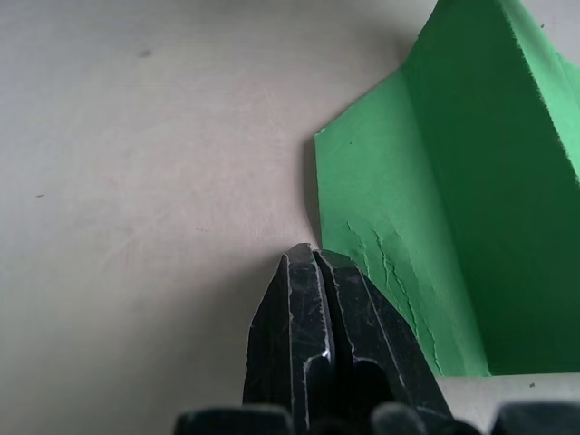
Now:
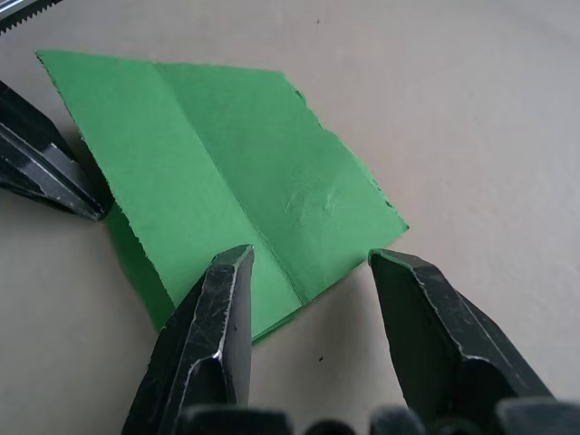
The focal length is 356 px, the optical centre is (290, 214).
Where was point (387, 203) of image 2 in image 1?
out of view
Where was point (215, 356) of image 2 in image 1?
on the gripper
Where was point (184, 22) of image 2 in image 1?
out of view
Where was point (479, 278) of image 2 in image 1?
out of view
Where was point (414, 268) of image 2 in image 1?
on the gripper
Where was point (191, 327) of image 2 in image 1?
on the gripper
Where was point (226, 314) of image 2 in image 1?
on the gripper
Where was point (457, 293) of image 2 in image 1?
on the gripper
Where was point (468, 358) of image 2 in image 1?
on the gripper
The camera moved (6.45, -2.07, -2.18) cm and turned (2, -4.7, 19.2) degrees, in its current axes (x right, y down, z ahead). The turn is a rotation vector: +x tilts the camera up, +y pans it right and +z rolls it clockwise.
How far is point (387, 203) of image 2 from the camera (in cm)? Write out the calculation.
Same point in image 1: out of view, so can't triangulate
Depth ≈ 11.7 cm
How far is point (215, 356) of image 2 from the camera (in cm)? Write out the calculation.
Same point in image 1: it moves with the camera, so can't triangulate
Depth ≈ 5.8 cm
